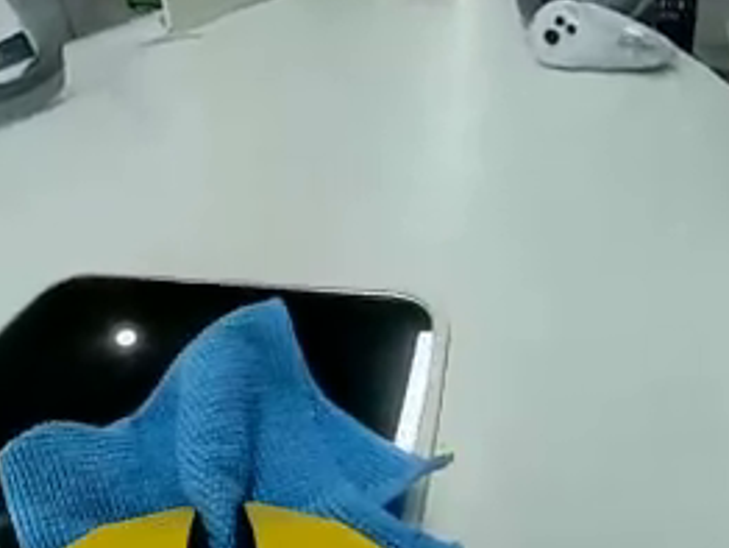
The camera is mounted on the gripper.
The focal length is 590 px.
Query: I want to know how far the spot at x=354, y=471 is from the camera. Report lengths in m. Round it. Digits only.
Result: 0.14
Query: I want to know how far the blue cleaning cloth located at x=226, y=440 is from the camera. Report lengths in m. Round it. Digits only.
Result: 0.13
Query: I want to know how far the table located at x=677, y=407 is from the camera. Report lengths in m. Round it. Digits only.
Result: 0.16
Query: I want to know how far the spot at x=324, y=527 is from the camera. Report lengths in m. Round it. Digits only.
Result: 0.10
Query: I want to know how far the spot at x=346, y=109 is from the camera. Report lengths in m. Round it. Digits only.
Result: 0.42
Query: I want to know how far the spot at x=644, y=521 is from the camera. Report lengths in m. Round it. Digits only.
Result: 0.13
